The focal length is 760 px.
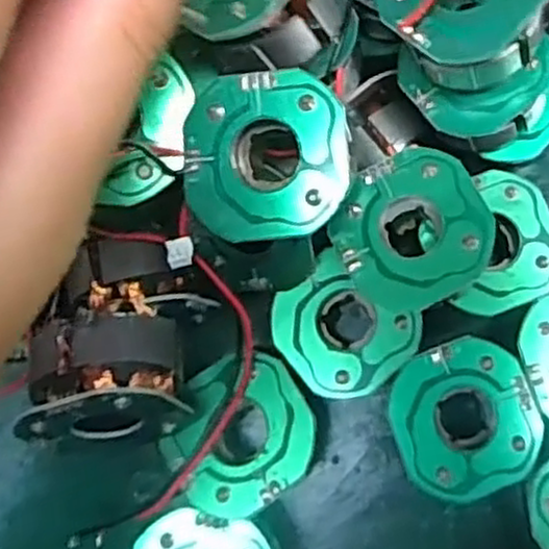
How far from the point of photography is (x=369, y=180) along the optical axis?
0.153 meters

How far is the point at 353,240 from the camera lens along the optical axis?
0.499 ft

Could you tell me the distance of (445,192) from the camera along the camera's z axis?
0.149m

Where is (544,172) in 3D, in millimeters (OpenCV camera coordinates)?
(70, -26, 188)

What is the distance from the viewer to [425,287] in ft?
0.480

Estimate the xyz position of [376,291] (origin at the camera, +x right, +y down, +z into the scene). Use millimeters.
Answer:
(20, 3, 149)

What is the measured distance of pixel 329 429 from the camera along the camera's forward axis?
189 mm

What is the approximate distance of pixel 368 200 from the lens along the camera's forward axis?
153 millimetres

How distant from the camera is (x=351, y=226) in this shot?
0.152 metres

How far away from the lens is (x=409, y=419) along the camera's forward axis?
0.542ft

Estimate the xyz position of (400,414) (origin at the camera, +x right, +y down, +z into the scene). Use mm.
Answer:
(27, 28, 166)

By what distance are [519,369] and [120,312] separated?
83mm

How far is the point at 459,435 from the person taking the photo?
169 mm
